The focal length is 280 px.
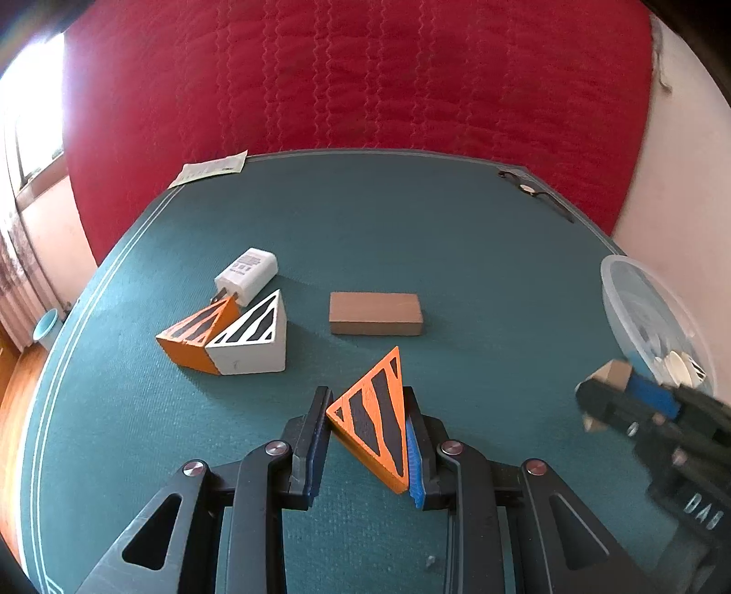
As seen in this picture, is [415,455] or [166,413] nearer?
[415,455]

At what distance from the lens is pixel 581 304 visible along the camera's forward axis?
0.722 feet

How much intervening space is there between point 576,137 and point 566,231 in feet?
1.449

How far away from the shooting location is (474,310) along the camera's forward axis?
204 mm

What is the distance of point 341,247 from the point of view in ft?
0.811

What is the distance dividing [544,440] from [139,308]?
0.321 metres

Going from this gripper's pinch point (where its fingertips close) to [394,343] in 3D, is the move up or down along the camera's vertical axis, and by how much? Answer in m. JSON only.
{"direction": "up", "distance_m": 0.021}

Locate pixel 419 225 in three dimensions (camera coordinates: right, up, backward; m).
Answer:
(0.054, 0.102, -0.283)

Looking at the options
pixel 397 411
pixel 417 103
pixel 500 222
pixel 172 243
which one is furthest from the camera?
pixel 417 103

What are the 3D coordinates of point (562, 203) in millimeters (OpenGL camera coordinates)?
(373, 229, -412)

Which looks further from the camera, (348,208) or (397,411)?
(348,208)

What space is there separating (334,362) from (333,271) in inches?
3.42

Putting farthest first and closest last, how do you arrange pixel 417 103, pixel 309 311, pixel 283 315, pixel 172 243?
pixel 417 103, pixel 172 243, pixel 309 311, pixel 283 315

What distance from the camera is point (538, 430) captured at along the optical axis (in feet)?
0.459

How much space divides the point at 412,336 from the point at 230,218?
0.818 ft

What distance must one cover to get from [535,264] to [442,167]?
28.5 cm

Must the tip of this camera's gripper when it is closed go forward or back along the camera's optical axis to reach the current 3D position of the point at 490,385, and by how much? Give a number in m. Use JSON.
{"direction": "forward", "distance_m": 0.031}

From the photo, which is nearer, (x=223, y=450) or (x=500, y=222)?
(x=223, y=450)

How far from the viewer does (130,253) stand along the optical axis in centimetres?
24.1

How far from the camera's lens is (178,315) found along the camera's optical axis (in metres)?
0.185

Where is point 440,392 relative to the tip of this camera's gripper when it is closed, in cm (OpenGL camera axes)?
(4.3, -0.6, -2.7)

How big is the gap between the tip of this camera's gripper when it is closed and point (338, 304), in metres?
0.072

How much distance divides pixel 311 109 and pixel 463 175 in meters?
0.318

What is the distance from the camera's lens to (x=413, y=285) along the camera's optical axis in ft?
0.714

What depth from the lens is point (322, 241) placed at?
0.254 metres

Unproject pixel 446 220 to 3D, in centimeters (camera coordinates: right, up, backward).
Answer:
(8.9, 11.6, -29.7)

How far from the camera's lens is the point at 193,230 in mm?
268
